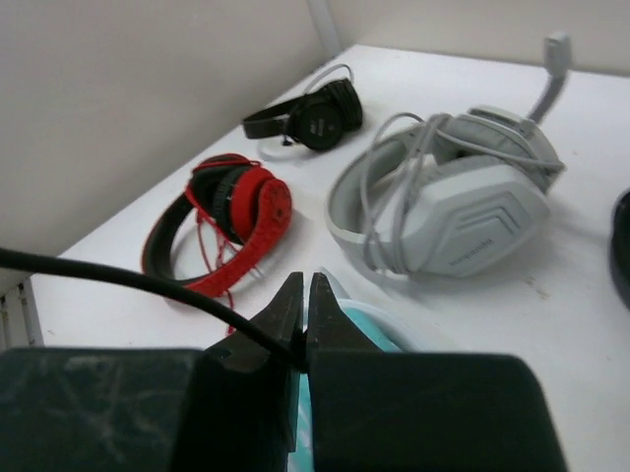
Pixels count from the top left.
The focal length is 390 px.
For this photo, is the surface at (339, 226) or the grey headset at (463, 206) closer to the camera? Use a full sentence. Weighing the surface at (339, 226) against the grey headset at (463, 206) for camera distance, the nearer is the grey headset at (463, 206).
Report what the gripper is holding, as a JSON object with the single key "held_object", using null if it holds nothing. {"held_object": null}
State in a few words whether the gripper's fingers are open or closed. Closed, or very nearly so
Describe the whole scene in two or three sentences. Several headphones lie on a white table: a red and black pair, a black pair, and a large white and grey headset with a microphone boom. A teal object with a white rim is partly hidden behind the dark gripper fingers in the foreground, and part of a black object shows at the right edge. A black cable runs across the lower left, and a plain pale wall stands behind the table.
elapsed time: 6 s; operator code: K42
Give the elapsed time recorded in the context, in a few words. 6 s
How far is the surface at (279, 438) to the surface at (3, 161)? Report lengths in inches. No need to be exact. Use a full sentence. The distance of the surface at (279, 438) from the surface at (3, 161) is about 26 inches.
